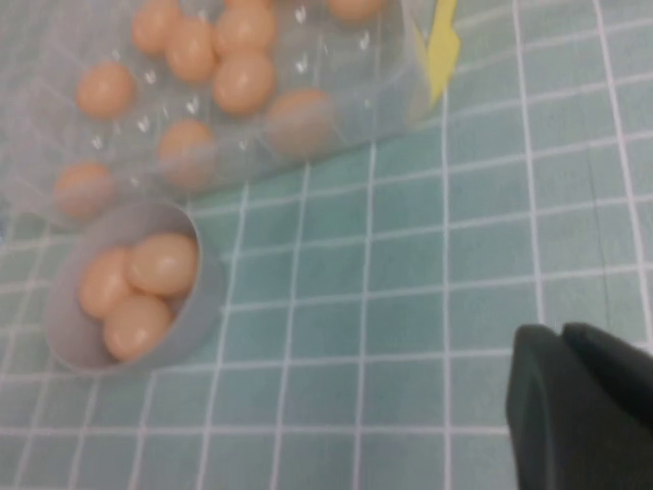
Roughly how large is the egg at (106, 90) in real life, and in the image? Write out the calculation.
True size ~ 4.7 cm
Endpoints: (77, 90), (135, 90)
Apparent size = 135 - 77 = 58 px
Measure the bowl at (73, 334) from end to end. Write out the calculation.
True size ~ 12.0 cm
Endpoints: (45, 308), (220, 269)
Apparent size = sqrt((220 - 45)**2 + (308 - 269)**2) = 179 px
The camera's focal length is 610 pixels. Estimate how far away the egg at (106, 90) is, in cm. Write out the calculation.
Distance = focal length * true size / apparent size = 610 * 4.7 / 58 = 49.4 cm
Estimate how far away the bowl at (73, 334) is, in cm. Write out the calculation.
Distance = focal length * true size / apparent size = 610 * 12.0 / 179 = 40.9 cm
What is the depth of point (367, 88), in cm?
35.4
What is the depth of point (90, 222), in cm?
47.0
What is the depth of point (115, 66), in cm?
52.5
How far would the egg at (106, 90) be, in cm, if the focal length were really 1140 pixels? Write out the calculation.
Distance = focal length * true size / apparent size = 1140 * 4.7 / 58 = 92.4 cm
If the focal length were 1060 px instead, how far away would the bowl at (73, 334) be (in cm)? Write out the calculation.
Distance = focal length * true size / apparent size = 1060 * 12.0 / 179 = 71.1 cm
